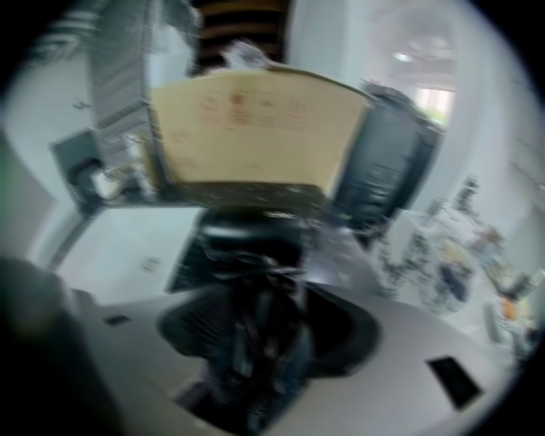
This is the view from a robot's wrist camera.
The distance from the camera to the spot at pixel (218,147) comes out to 0.279 metres.
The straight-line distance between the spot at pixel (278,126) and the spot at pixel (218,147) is 0.153 metres.
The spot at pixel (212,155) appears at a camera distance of 0.294 metres.
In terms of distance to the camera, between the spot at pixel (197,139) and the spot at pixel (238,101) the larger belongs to the spot at pixel (197,139).
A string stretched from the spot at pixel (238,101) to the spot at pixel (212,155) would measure 0.145 metres.
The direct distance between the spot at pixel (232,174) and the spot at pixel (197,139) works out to 0.129 metres.
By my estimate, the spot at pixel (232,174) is 0.339 metres from the camera.
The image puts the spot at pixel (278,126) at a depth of 0.246 metres.
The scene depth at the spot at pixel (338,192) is 0.739 metres.
